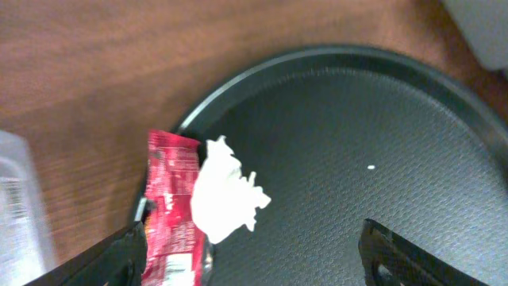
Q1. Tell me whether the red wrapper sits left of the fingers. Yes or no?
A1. Yes

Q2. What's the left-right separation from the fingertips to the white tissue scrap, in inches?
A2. left 0.8

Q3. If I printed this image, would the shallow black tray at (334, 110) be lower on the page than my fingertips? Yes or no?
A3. No

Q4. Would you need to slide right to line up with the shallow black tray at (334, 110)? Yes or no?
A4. Yes

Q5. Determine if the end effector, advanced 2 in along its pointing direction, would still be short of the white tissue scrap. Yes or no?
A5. Yes

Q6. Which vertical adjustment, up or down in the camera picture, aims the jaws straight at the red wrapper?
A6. down

